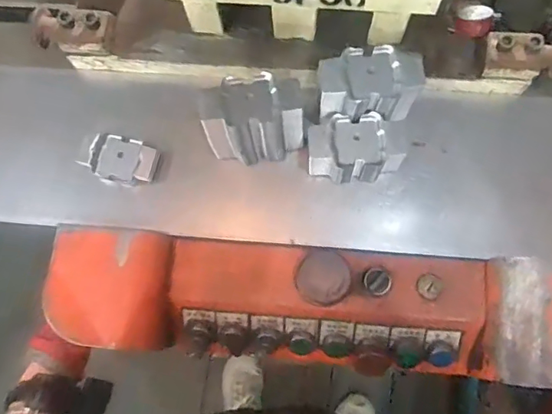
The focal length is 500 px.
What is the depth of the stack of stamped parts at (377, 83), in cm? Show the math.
Edges: (317, 80), (425, 80)
Real size ≈ 11.8 cm
Apparent size = 425 − 317 = 108 px
Depth = focal length × real size / apparent size = 500 × 11.8 / 108 = 54.6 cm
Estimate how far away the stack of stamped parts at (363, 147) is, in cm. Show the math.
Edges: (308, 147), (406, 147)
Real size ≈ 11.0 cm
Apparent size = 406 − 308 = 98 px
Depth = focal length × real size / apparent size = 500 × 11.0 / 98 = 56.1 cm
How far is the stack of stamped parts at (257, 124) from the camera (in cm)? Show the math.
Edges: (200, 118), (303, 118)
Real size ≈ 11.4 cm
Apparent size = 303 − 200 = 103 px
Depth = focal length × real size / apparent size = 500 × 11.4 / 103 = 55.3 cm
